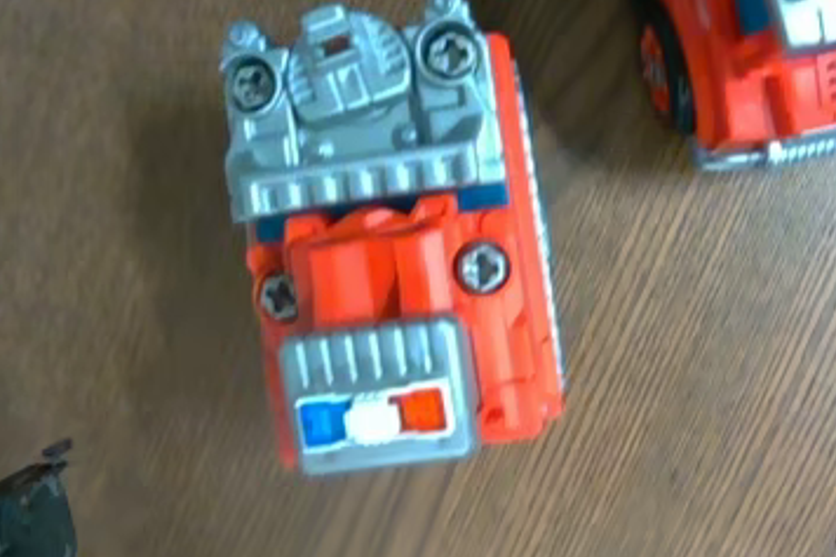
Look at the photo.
You're looking through the wrist camera. How would you move to aim straight at the toy car at (x=379, y=160)?
0.4 inches left and 0.9 inches up

